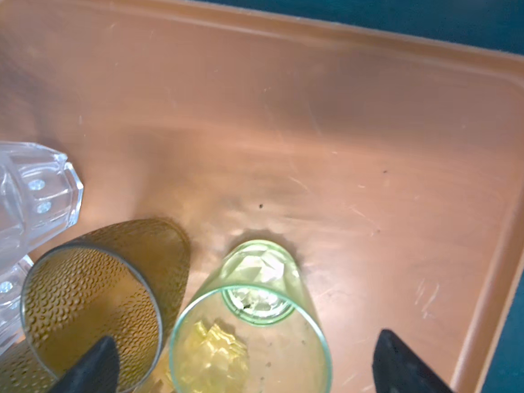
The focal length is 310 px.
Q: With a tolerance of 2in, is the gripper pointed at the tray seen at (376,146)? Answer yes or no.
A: No.
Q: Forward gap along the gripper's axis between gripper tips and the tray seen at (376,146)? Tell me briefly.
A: 4.5in forward.
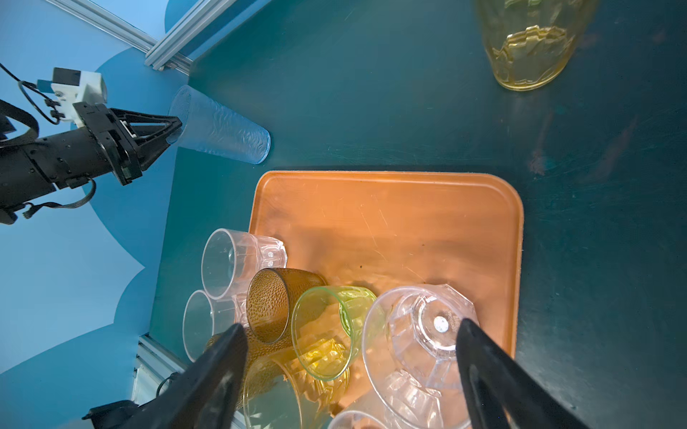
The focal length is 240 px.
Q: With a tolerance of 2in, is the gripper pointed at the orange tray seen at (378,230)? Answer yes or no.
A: No.
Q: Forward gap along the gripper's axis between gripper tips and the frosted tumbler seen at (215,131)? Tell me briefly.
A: 11.8in forward.
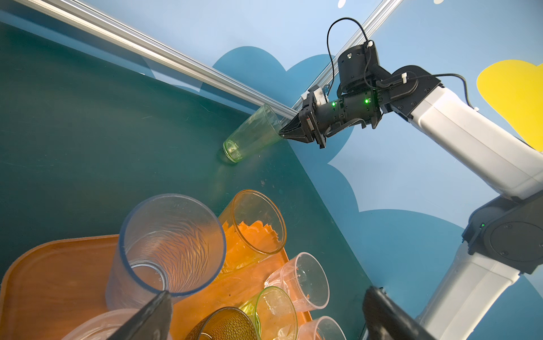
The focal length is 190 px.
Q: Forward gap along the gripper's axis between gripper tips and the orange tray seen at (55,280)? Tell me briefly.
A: 2.9in forward.
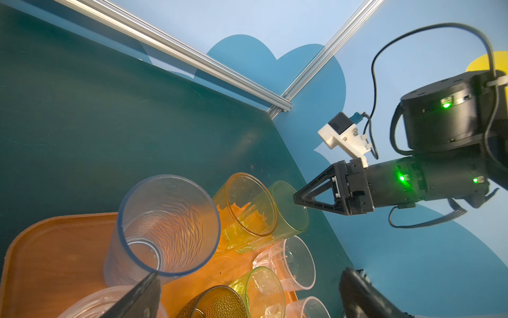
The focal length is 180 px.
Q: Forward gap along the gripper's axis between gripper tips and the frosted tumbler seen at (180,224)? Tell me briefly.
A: 4.0in forward.
